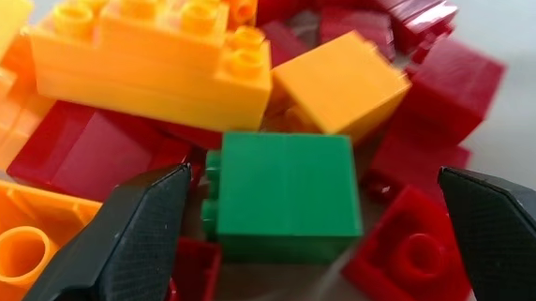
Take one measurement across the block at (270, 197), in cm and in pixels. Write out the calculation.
Actual size ≈ 4.0 cm
Endpoints: (209, 197), (357, 197)
Size in pixels = 357 - 209 = 148 px
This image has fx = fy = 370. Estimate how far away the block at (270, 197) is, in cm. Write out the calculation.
Distance = focal length · actual size / size in pixels = 370 · 4.0 / 148 = 10.0 cm
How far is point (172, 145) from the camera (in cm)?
11.8
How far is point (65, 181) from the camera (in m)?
0.097
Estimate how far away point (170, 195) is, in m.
0.082
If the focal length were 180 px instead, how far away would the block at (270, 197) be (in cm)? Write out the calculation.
Distance = focal length · actual size / size in pixels = 180 · 4.0 / 148 = 4.9 cm
